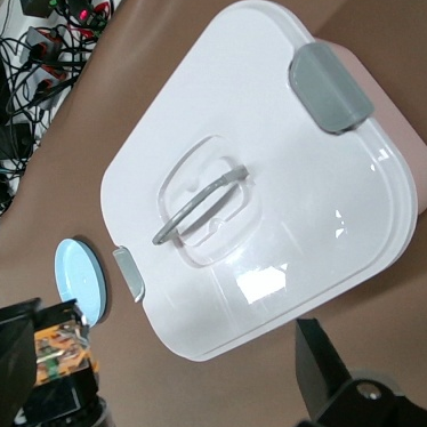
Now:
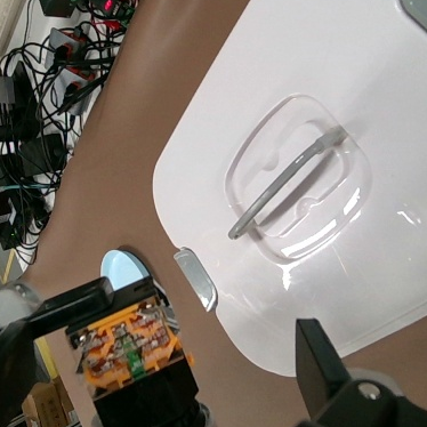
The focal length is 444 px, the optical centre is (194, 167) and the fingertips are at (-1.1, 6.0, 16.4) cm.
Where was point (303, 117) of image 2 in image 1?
[219, 152]
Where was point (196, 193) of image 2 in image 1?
[135, 201]
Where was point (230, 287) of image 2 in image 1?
[155, 283]
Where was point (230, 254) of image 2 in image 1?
[157, 255]
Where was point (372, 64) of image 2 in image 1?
[268, 122]
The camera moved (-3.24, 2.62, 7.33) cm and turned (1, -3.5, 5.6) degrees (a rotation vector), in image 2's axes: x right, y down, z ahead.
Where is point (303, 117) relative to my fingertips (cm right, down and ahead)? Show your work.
Match in image 1: (219, 152)
Lens distortion: small
With the camera's turn undone = (219, 152) rotated by (-1, 3.5, -5.6) degrees = (245, 156)
Parallax in x = 245 − 303 = -58 px
Pixels from centre = 245 − 194 = 51 px
Depth = (focal length × move right − pixels from centre × move ahead) ÷ parallax = (444 × (-3.24) − 51 × 7.33) ÷ (-58) = (-1438.56 − 373.83) ÷ (-58) = -1812.39 ÷ (-58) = 31.2 cm
Right of the camera = (x − centre x) × depth ÷ focal length = (303 − 194) × 31.2 ÷ 444 = 7.7 cm
Down from the camera = (y − centre y) × depth ÷ focal length = (117 − 167) × 31.2 ÷ 444 = -3.5 cm
Offset = (right, down, depth) − fingertips = (7.7, -3.5, 31.2) − (-1.1, 6.0, 16.4) = (8.8, -9.5, 14.8) cm
Between the fingers? no
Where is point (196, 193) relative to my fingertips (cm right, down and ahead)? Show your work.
Match in image 1: (135, 201)
Lens distortion: small
With the camera's turn undone = (135, 201) rotated by (-1, 3.5, -5.6) degrees = (166, 213)
Parallax in x = 166 − 196 = -30 px
Pixels from centre = 166 − 194 = -28 px
Depth = (focal length × move right − pixels from centre × move ahead) ÷ parallax = (444 × (-3.24) − (-28) × 7.33) ÷ (-30) = (-1438.56 − (-205.24)) ÷ (-30) = -1233.32 ÷ (-30) = 41.1 cm
Right of the camera = (x − centre x) × depth ÷ focal length = (196 − 194) × 41.1 ÷ 444 = 0.2 cm
Down from the camera = (y − centre y) × depth ÷ focal length = (193 − 167) × 41.1 ÷ 444 = 2.4 cm
Offset = (right, down, depth) − fingertips = (0.2, 2.4, 41.1) − (-1.1, 6.0, 16.4) = (1.3, -3.6, 24.7) cm
Between the fingers? no
